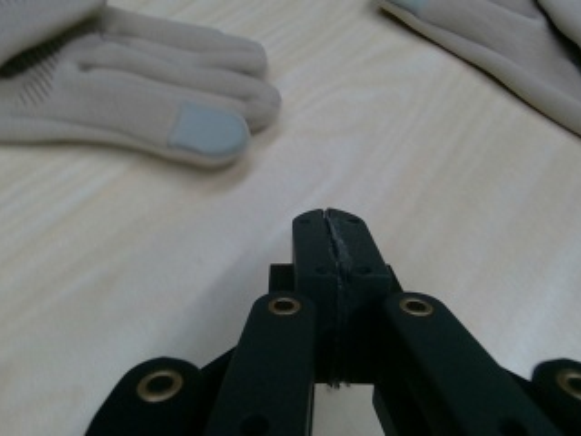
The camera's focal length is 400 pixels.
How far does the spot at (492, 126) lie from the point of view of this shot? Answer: 0.176 m
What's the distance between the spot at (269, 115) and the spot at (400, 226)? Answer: 0.071 m
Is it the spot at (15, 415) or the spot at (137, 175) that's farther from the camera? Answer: the spot at (137, 175)
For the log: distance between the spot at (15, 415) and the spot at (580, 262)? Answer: 0.193 m
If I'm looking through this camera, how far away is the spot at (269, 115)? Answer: 0.168 m
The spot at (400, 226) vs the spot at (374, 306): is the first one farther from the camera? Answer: yep
